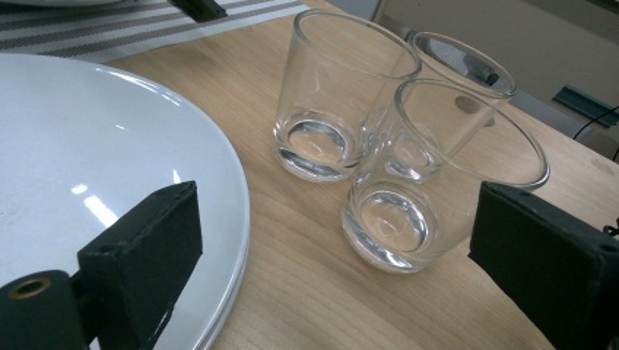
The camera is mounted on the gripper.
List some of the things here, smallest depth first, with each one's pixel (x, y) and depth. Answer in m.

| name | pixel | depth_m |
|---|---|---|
| clear drinking glass | [412, 199] | 0.142 |
| clear drinking glass | [342, 69] | 0.153 |
| white plate | [82, 143] | 0.172 |
| clear drinking glass | [446, 59] | 0.223 |
| striped cloth placemat | [113, 31] | 0.261 |

